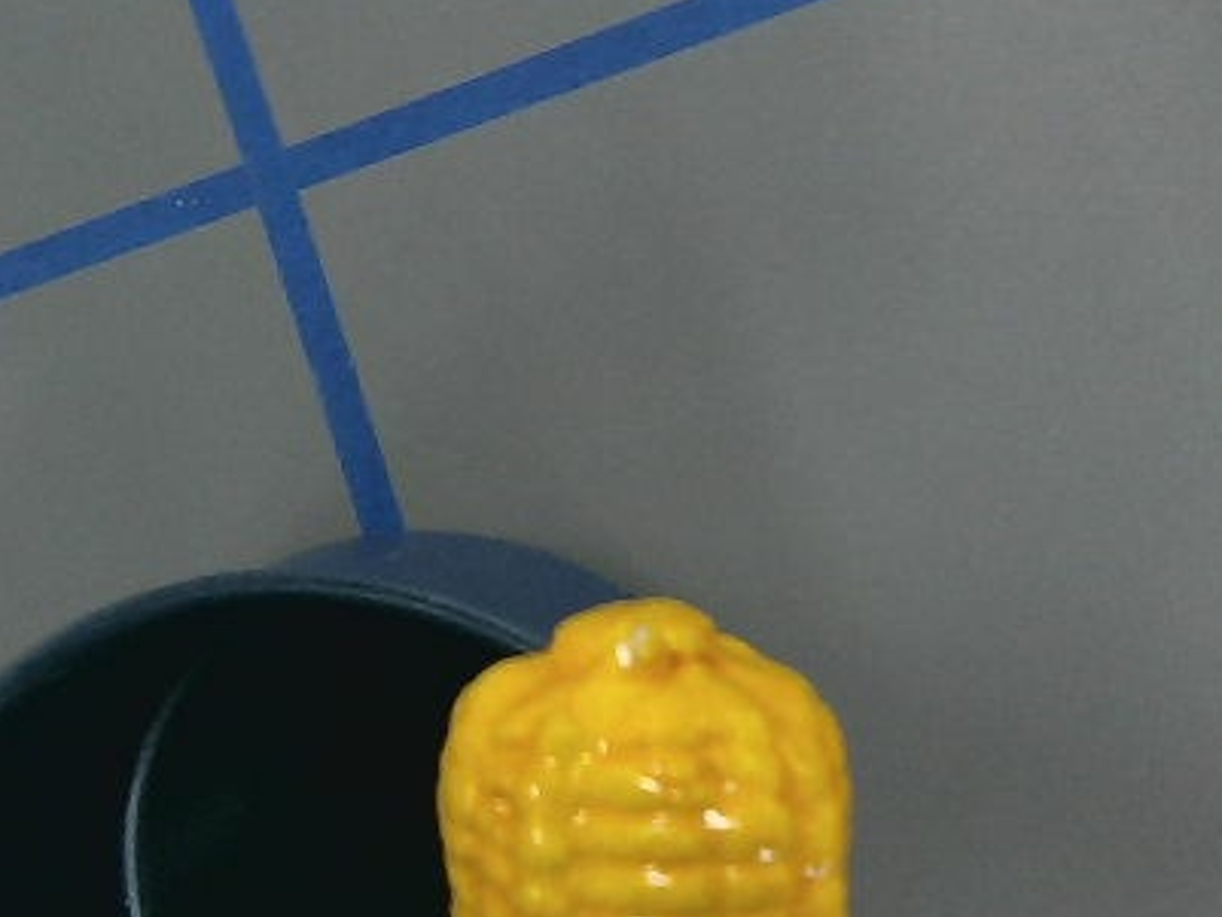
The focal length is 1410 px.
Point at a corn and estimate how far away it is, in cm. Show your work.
Position in the image: (641, 799)
Opposite edges: (446, 843), (848, 843)
Span in pixels = 848 - 446 = 402 px
Physical span ≈ 4.2 cm
Depth = focal length × physical span / span in pixels = 1410 × 4.2 / 402 = 14.7 cm
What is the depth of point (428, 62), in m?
0.306
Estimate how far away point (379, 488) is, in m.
0.312
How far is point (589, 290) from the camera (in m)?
0.301
